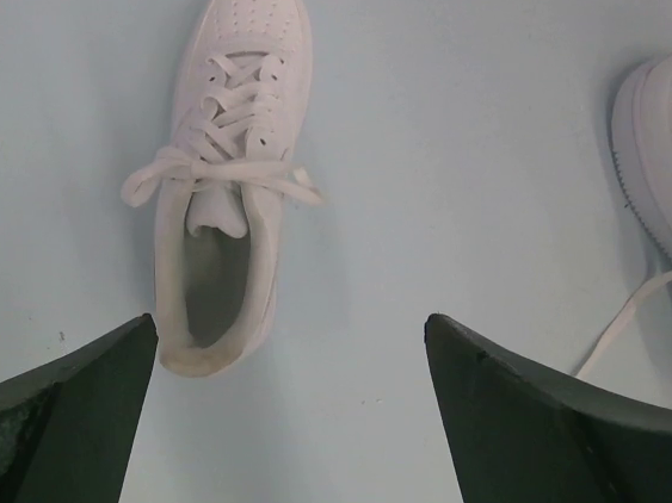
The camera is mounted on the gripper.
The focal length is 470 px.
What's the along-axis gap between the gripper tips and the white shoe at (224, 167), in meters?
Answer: 0.117 m
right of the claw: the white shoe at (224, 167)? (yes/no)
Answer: no
